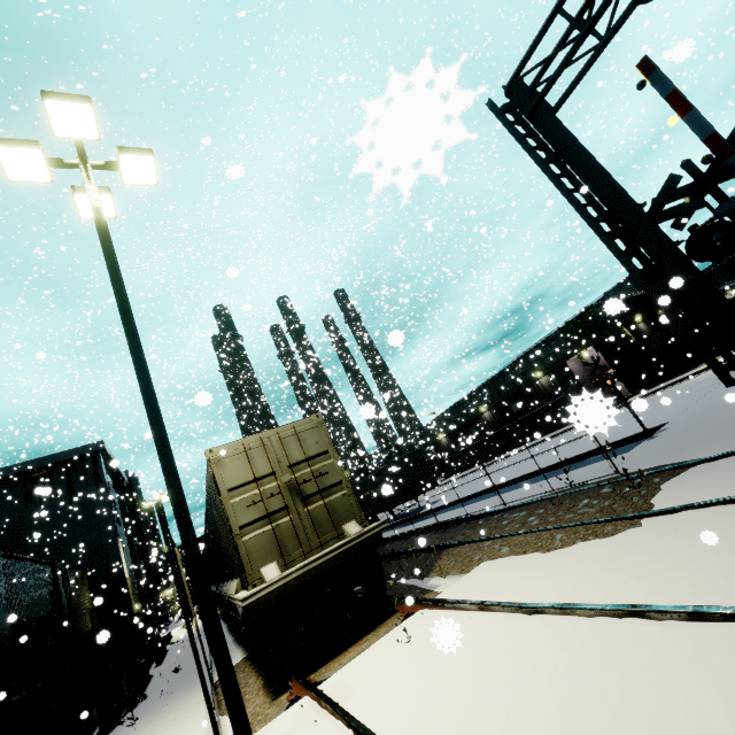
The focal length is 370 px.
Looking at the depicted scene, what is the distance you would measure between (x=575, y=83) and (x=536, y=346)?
3045 centimetres

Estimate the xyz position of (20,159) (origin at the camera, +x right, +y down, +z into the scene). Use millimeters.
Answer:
(-6141, -3685, 6496)

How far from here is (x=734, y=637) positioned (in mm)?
2514

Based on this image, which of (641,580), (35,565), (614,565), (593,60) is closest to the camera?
(641,580)

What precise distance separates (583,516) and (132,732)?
10.6 meters

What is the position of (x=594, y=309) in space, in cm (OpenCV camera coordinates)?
(1892, -484, 3066)

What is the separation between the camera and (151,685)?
12352mm

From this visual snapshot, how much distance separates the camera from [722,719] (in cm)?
202

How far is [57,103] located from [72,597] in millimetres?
27405

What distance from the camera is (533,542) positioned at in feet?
21.0

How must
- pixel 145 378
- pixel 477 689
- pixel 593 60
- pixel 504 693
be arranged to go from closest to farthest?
1. pixel 504 693
2. pixel 477 689
3. pixel 145 378
4. pixel 593 60

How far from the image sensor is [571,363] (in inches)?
1342

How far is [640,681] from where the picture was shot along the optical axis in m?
2.54

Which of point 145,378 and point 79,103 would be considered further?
point 79,103

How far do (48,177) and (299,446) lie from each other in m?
7.04

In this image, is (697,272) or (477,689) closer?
(477,689)

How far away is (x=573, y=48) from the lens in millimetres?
7316

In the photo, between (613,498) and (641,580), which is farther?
(613,498)

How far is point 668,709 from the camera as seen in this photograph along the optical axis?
7.37ft

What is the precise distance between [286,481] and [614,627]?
5.65 metres

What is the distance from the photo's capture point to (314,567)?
6.50 metres

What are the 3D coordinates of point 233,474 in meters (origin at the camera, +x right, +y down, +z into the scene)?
(-2.62, 2.10, 7.19)

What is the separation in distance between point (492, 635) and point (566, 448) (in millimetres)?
16102
